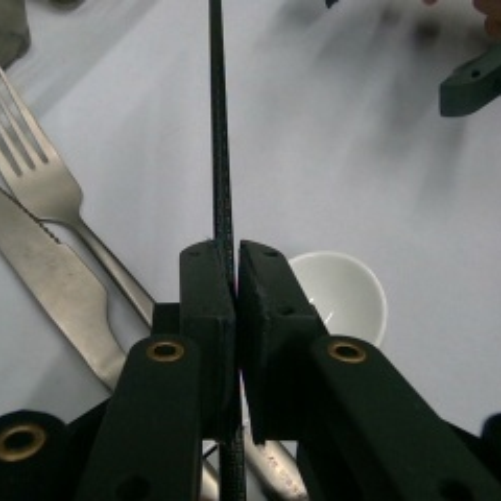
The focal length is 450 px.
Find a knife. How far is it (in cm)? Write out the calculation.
Location: (59, 280)
Edges: (17, 270), (57, 240)
Size in pixels = √((57 - 17)² + (270 - 240)²) = 50 px
Actual size ≈ 1.7 cm
Distance from the camera = focal length × actual size / size in pixels = 450 × 1.7 / 50 = 15.3 cm
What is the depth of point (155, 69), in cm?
22.2
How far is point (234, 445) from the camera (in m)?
0.085
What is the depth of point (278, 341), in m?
0.077
